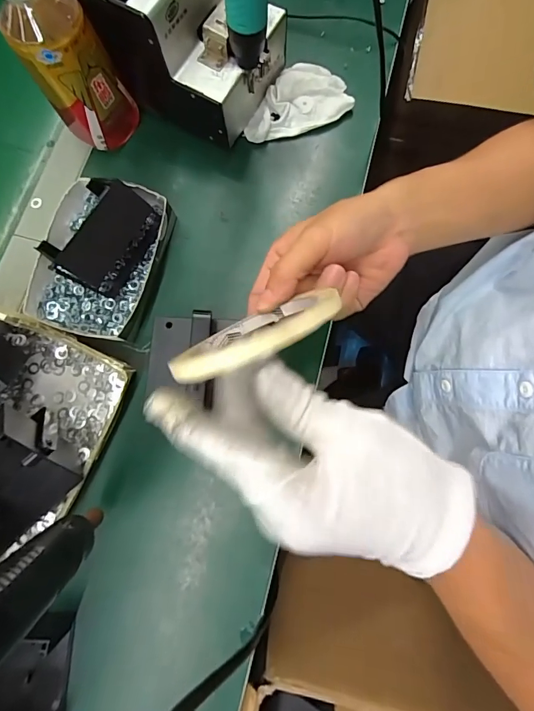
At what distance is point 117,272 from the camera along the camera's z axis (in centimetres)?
39.1

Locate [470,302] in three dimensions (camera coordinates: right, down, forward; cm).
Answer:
(19.8, -5.9, 39.9)

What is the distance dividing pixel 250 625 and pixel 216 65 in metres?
0.484

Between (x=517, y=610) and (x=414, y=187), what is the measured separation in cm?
27.6

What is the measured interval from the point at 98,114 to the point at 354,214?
0.900ft

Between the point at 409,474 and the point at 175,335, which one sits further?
the point at 175,335

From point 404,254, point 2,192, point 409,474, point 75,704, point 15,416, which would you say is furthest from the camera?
point 2,192

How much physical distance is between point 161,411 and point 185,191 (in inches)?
11.56

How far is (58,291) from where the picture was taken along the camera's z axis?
0.386m

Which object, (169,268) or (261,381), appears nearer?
(261,381)

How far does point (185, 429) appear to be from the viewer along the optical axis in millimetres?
202

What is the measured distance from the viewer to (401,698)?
0.389 m

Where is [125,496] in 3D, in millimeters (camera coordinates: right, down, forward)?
(-128, 117, 402)

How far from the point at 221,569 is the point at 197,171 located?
1.245 feet

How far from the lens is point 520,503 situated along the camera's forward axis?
290mm

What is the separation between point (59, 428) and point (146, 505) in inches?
4.14

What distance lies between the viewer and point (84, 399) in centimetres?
39.8

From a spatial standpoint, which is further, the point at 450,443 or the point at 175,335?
the point at 450,443

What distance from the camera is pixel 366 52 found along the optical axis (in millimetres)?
415

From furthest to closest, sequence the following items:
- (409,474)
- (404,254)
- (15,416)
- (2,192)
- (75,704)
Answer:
(2,192) → (75,704) → (15,416) → (404,254) → (409,474)

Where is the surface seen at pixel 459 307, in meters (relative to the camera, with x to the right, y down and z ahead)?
(0.190, -0.055, 0.406)

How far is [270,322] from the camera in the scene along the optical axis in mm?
277

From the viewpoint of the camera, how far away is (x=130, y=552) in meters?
0.396
